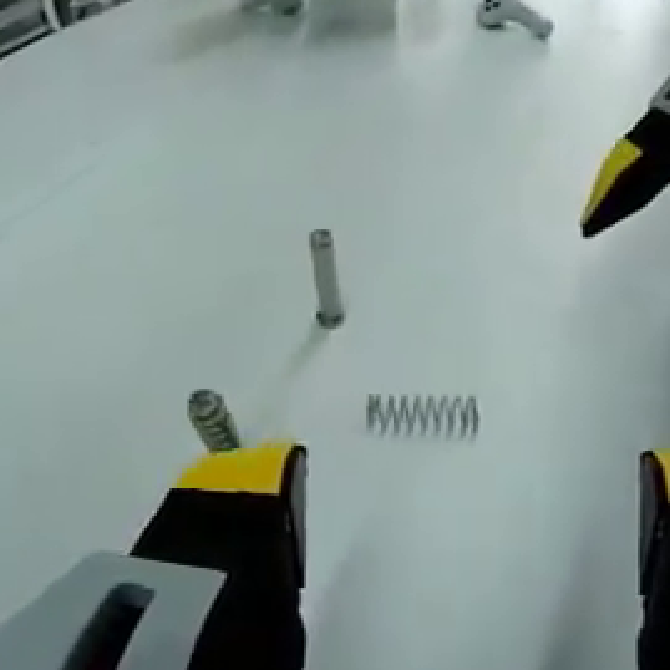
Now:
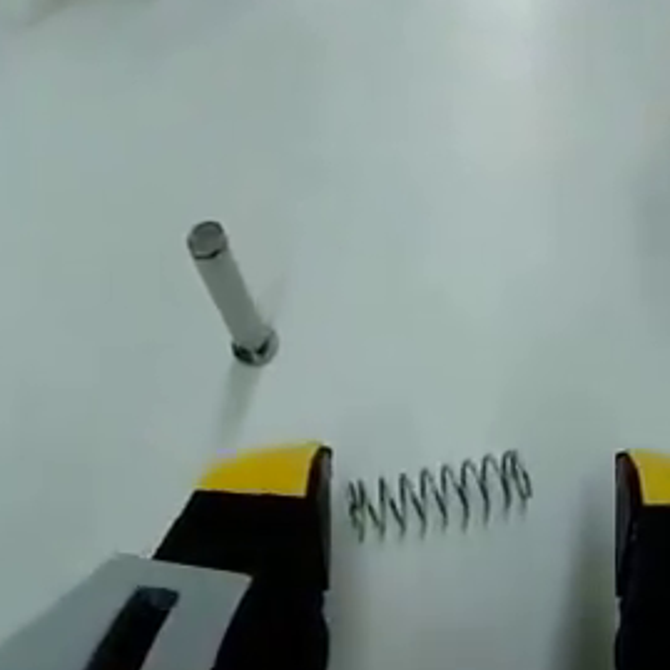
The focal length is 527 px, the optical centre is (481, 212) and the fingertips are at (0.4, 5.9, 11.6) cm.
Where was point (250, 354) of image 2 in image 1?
[327, 321]
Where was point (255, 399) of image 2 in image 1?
[320, 354]
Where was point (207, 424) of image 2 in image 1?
[279, 368]
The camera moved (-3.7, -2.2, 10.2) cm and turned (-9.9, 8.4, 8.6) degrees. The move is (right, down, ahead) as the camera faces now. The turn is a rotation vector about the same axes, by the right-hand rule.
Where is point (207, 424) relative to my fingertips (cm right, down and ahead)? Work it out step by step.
Same point in image 1: (279, 368)
Lens distortion: too large to triangulate
Depth ≈ 14.6 cm
Right of the camera ≈ -9.0 cm
Down from the camera ≈ 6.9 cm
From the fingertips = (right, down, depth) - fingertips = (-9.0, 6.9, 14.6) - (0.4, 5.9, 11.6) = (-9.4, 1.0, 3.0) cm
Between the fingers? no
